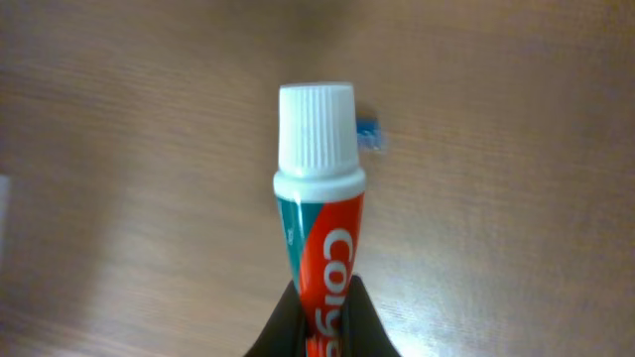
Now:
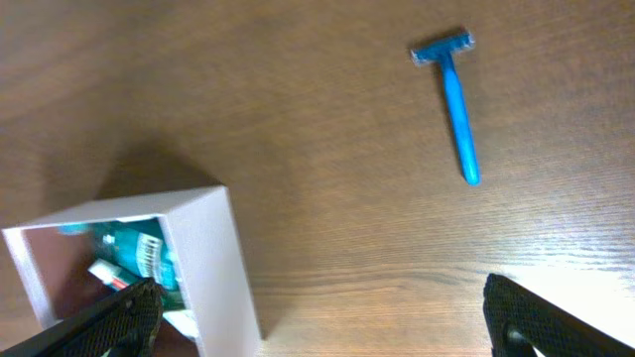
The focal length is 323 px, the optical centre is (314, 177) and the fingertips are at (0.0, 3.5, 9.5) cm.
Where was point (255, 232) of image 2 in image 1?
[31, 257]
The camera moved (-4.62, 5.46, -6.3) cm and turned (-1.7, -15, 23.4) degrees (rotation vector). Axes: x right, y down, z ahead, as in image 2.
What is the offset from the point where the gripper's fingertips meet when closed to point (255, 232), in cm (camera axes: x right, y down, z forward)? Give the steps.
Same point in image 1: (31, 257)
Lens distortion: small
With the camera's turn undone = (31, 257) rotated by (1.7, 15, -23.4) degrees = (197, 310)
Shift in y = 310 - 232 = 78 px
Pixels from centre = 310 - 177 = 133 px
Depth = (focal length * move down - pixels from centre * move ahead) / shift = (323 * 5.46 - 133 * (-6.3)) / 78 = (1763.58 - (-837.9)) / 78 = 2601.48 / 78 = 33.4 cm
Right of the camera = (x - centre x) * depth / focal length = (255 - 314) * 33.4 / 323 = -6.1 cm
Down from the camera = (y - centre y) * depth / focal length = (232 - 177) * 33.4 / 323 = 5.7 cm
Offset = (right, down, depth) - fingertips = (-6.1, 5.7, 33.4) - (0.0, 3.5, 9.5) = (-6.1, 2.2, 23.9) cm
Between the fingers? no
